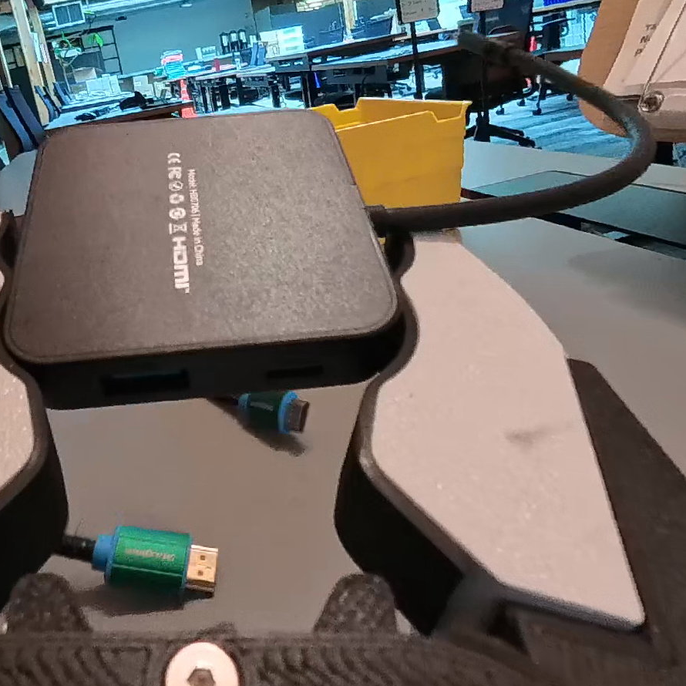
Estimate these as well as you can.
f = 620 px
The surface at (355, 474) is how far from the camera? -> Somewhere near 79 millimeters.
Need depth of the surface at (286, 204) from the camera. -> The camera is 107 millimeters from the surface at (286, 204).
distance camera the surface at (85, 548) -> That's 216 millimeters.
